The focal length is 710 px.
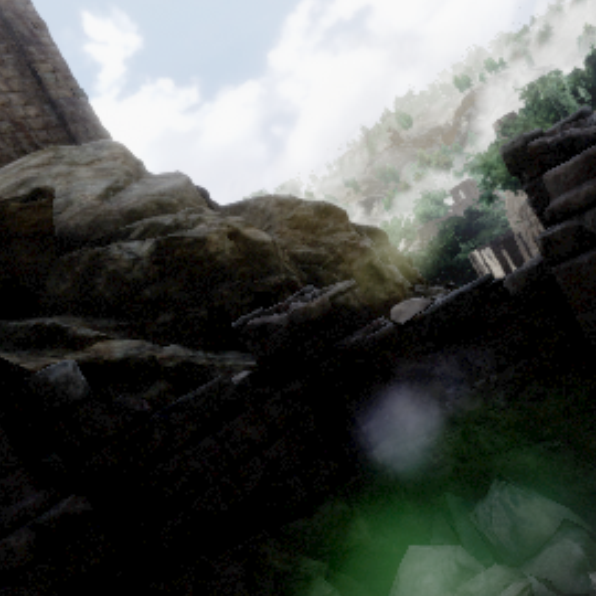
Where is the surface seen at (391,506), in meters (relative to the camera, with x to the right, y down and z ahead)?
(1.29, 2.81, 9.24)

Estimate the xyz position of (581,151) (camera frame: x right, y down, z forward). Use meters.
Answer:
(2.51, -1.28, 5.96)

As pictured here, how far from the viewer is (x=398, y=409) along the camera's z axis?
8983 mm

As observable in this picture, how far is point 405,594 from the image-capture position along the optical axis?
24.2ft

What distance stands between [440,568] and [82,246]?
34.9 feet

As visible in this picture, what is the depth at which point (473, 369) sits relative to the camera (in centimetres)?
793

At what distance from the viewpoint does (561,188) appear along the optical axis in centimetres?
583

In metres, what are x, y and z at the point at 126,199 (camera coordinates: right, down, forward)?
(-3.87, -2.25, 17.53)

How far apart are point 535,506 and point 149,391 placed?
6071 millimetres

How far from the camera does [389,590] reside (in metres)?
7.98

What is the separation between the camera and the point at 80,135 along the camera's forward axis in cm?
2568

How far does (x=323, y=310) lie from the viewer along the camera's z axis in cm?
948

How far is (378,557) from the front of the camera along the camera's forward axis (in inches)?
332

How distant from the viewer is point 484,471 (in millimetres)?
8316
